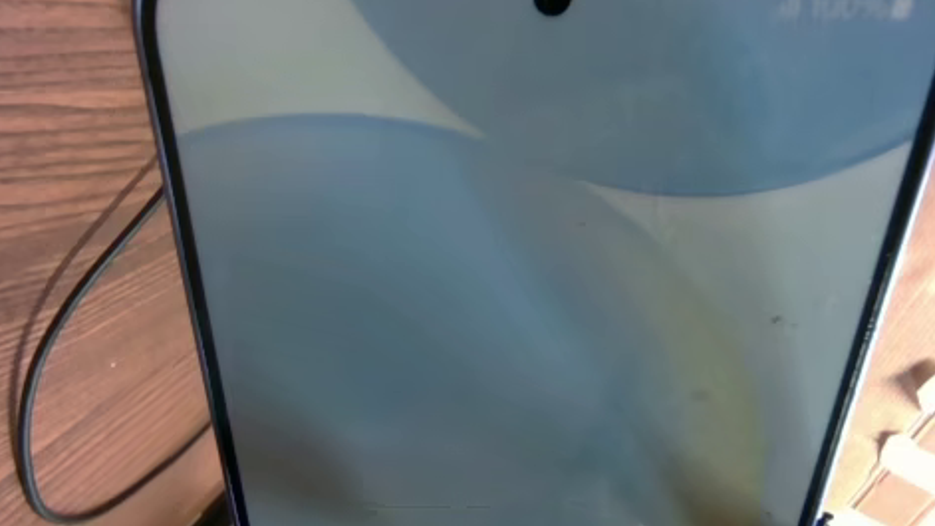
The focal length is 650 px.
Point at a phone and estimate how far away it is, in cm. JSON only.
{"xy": [544, 199], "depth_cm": 6.6}
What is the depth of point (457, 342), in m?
0.073
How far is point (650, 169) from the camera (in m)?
0.064
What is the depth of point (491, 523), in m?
0.084
